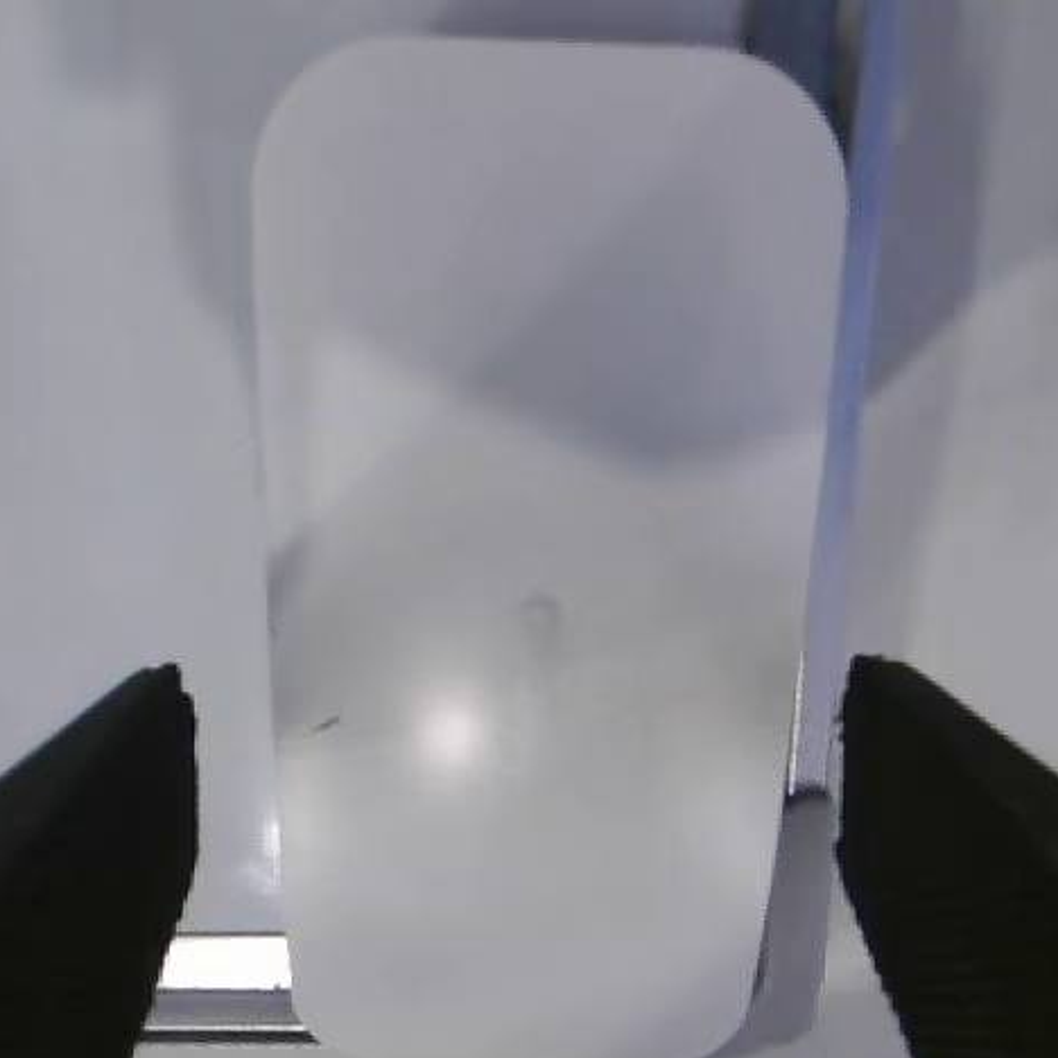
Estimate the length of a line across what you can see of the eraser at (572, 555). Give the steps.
True size: about 5.8 cm
Opposite edges: (272, 550), (808, 559)
Size in pixels = sqrt((808 - 272)^2 + (559 - 550)^2) = 536 px
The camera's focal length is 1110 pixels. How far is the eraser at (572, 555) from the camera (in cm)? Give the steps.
Depth = focal length * true size / size in pixels = 1110 * 5.8 / 536 = 12.0 cm
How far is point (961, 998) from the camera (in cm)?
9.3
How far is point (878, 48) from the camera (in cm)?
13.7
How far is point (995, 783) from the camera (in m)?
0.09
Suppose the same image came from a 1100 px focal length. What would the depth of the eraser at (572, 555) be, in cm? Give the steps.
Depth = focal length * true size / size in pixels = 1100 * 5.8 / 536 = 11.9 cm
